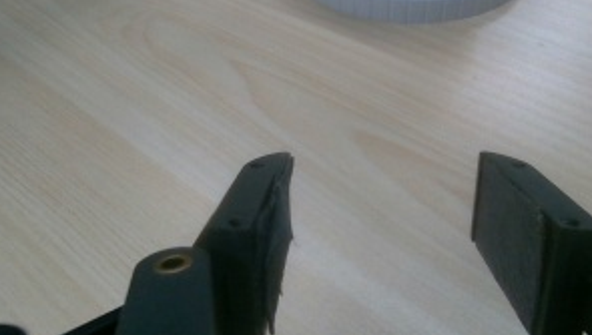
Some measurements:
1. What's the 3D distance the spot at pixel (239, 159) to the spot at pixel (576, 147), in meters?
around 0.15 m
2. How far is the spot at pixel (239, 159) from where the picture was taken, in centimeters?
around 20 cm
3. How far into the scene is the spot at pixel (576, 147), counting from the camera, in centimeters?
around 18 cm
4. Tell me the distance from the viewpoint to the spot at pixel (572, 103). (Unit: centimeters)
around 19 cm
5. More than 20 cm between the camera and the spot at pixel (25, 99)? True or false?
true
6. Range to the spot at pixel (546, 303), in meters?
around 0.07 m
